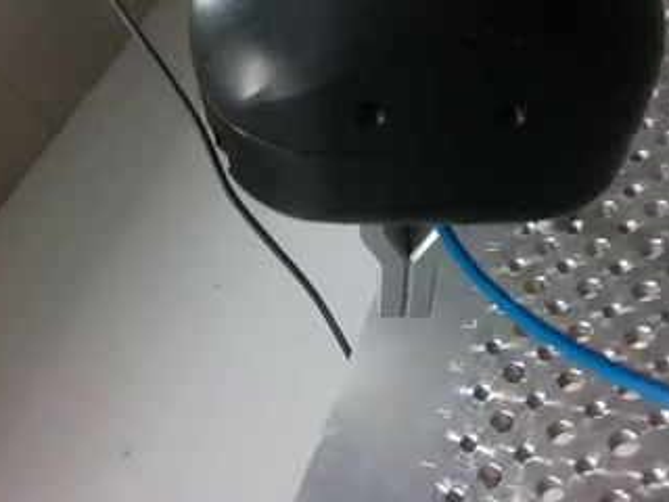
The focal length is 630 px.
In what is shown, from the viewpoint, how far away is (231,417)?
1.19 meters

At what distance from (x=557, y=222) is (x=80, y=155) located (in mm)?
2233

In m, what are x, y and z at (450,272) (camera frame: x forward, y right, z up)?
(0.278, 0.051, -0.010)

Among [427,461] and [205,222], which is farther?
[205,222]

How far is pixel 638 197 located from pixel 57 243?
191.8 centimetres

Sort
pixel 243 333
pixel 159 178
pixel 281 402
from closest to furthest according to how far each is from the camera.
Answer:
pixel 281 402 < pixel 243 333 < pixel 159 178

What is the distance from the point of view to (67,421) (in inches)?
55.14

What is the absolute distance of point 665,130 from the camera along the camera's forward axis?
274mm

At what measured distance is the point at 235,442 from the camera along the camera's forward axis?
1.15 metres

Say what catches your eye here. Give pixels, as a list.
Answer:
- blue cable (586, 356)

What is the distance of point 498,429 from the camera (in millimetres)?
222

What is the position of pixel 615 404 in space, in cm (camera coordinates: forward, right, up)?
(20.9, 9.4, -5.2)

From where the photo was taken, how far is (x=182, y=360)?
1351 mm

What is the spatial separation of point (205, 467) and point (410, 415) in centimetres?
99.8

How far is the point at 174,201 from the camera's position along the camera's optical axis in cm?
178.1

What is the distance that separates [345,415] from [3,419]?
1.51 meters

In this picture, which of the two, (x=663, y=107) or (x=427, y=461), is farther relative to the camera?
(x=663, y=107)

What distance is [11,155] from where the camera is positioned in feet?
7.67
